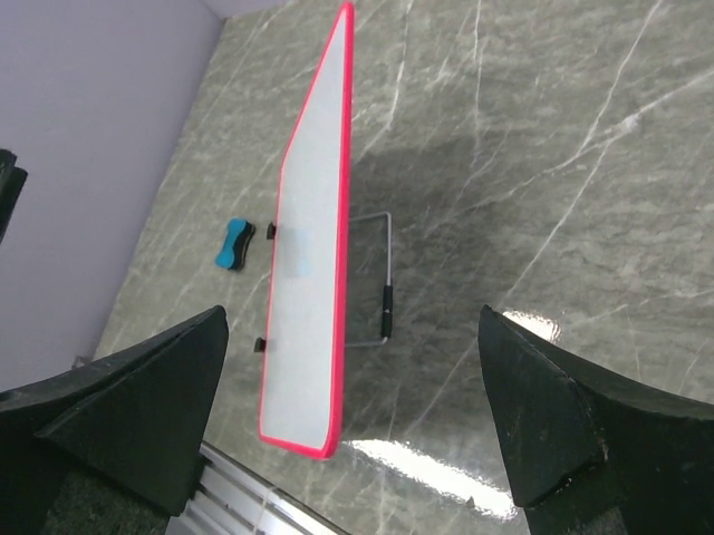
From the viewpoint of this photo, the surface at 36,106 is 666 millimeters away.
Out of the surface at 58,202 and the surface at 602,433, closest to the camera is the surface at 602,433.
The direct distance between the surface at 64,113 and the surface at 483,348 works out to 808 millimeters.
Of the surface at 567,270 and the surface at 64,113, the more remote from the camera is the surface at 64,113.
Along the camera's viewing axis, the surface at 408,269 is 468 millimeters out.
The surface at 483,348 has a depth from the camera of 141 millimeters.
